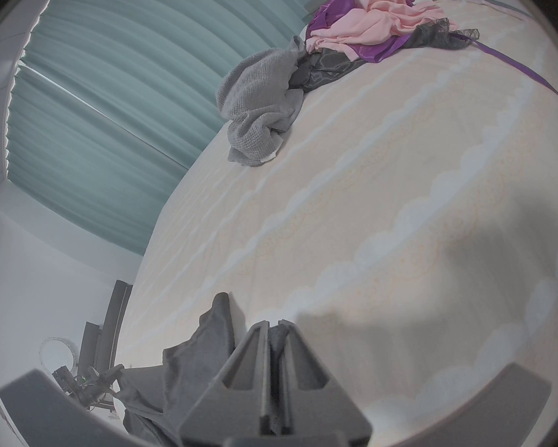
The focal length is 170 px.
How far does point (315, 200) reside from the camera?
0.139 meters

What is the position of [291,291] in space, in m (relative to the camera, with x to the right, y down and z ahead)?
(0.009, 0.046, 0.113)

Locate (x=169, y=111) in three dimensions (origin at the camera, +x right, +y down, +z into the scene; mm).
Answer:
(-854, -907, 1086)

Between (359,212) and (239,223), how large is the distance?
0.462 feet

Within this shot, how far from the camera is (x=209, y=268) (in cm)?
20.4

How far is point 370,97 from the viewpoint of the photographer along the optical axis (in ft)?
0.509

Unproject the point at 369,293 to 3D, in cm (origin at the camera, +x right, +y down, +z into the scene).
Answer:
(4.8, 3.6, 8.1)

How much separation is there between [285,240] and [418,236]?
3.69 inches

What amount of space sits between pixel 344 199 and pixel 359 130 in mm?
77

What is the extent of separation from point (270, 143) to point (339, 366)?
23.4 cm

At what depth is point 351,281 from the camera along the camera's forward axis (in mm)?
90

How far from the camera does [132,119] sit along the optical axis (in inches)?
39.92

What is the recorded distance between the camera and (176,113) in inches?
43.80

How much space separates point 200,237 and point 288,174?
187 mm

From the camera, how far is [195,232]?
0.309 metres

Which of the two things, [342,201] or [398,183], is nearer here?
[398,183]

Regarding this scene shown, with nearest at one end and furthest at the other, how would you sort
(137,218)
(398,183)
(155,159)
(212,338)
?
(398,183), (212,338), (155,159), (137,218)

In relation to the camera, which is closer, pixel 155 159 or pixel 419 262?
pixel 419 262

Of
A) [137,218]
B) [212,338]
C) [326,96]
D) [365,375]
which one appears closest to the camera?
[365,375]

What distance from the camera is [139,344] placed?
0.974 feet

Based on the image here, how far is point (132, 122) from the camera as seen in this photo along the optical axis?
3.382 feet

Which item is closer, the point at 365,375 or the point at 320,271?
the point at 365,375

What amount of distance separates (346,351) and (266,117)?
0.829ft
